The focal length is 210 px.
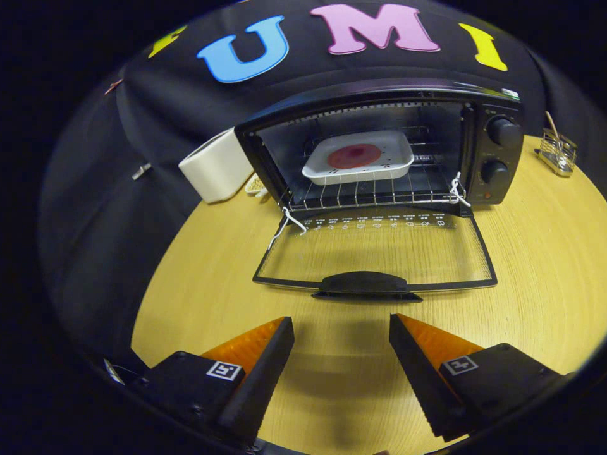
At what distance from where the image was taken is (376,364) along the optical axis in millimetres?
148

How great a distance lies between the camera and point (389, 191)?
23.1cm

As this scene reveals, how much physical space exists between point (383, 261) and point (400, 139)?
214 mm

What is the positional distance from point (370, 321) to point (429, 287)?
0.07 m

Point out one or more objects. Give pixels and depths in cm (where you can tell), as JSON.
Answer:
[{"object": "white rectangular tray", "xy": [358, 157], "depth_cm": 26.6}, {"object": "black toaster oven", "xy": [487, 126], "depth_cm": 11.9}, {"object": "wooden table", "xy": [551, 265]}, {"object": "wire rack", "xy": [367, 193]}, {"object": "small wire holder", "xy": [557, 151]}, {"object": "white boxy appliance", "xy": [217, 165], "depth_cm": 44.3}]

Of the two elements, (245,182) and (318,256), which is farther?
(245,182)

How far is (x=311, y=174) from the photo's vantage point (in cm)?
26.3

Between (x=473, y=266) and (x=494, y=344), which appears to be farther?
(x=473, y=266)

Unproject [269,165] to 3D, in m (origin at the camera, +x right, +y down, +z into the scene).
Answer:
(-0.047, -0.093, 0.263)

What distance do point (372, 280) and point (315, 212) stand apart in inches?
5.81

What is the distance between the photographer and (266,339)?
0.11 meters

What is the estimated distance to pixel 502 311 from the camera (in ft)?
0.40

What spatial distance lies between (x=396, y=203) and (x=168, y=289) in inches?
18.34

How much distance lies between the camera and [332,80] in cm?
48.3

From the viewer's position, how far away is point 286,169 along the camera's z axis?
0.29 meters

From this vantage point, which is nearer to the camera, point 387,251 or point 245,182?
point 387,251

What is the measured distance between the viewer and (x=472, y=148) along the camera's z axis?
15.3cm

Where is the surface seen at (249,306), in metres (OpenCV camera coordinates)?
(-0.077, 0.119, 0.255)
